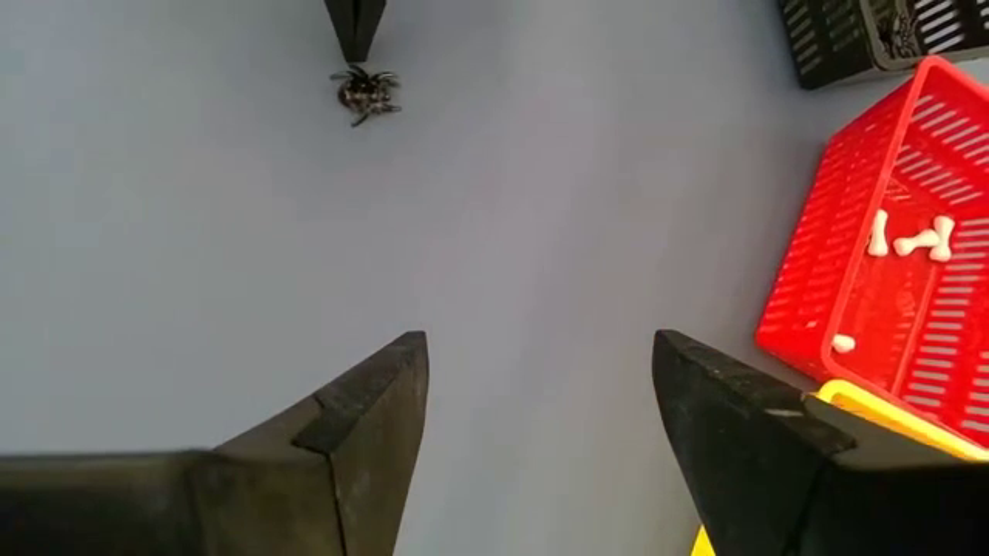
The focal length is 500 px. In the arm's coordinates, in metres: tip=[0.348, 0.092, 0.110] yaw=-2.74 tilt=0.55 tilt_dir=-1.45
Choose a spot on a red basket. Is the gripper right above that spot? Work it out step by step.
Red basket: pixel (921, 368)
Going straight down, the gripper lands at: (475, 361)
Error right in the image ≈ 0.232 m
Error up in the image ≈ -0.004 m
Image right, in the arm's axes = (cos(yaw), sin(yaw)) = (cos(-2.74), sin(-2.74)) = (-0.920, -0.391)
Image up, in the arm's axes = (-sin(yaw), cos(yaw)) = (0.391, -0.920)
Move = error right × image right + error up × image up = 0.232 × (-0.920, -0.391) + (-0.004) × (0.391, -0.920) = (-0.215, -0.087) m
Goal = tip + move = (0.348, 0.092) + (-0.215, -0.087) = (0.133, 0.005) m
Length of the move = √((-0.215)² + (-0.087)²) = 0.232 m
Lined up (within 0.02 m)? 0.232 ≥ 0.02, so no
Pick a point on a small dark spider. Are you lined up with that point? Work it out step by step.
Small dark spider: pixel (365, 90)
Going straight down, the gripper lands at: (475, 361)
Error right in the image ≈ -0.052 m
Error up in the image ≈ 0.121 m
Image right, in the arm's axes = (cos(yaw), sin(yaw)) = (cos(-2.74), sin(-2.74)) = (-0.920, -0.391)
Image up, in the arm's axes = (-sin(yaw), cos(yaw)) = (0.391, -0.920)
Move = error right × image right + error up × image up = -0.052 × (-0.920, -0.391) + 0.121 × (0.391, -0.920) = (0.095, -0.091) m
Goal = tip + move = (0.348, 0.092) + (0.095, -0.091) = (0.443, 0.001) m
Length of the move = √(0.095² + (-0.091)²) = 0.132 m
Lined up (within 0.02 m)? 0.132 ≥ 0.02, so no
